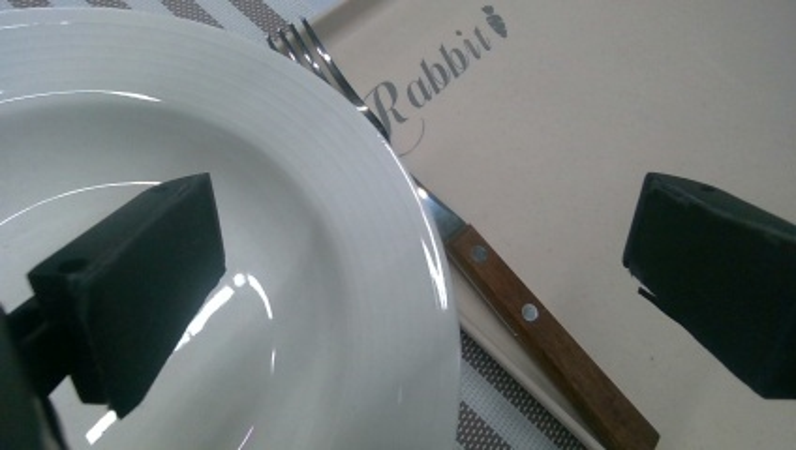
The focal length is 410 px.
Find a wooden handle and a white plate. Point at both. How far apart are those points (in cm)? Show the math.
Wooden handle: at (618, 422), depth: about 13.5 cm
White plate: at (314, 364), depth: about 12.7 cm
Difference in the image plane: about 10.2 cm
Depth difference = 13.5 - 12.7 = 0.8 cm
Straight-line distance = sqrt(difference in the image plane^2 + depth difference^2) = sqrt(10.2^2 + 0.8^2) = 10.2 cm
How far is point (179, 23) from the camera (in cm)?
13.6
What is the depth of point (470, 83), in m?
0.185
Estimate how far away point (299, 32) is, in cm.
18.4
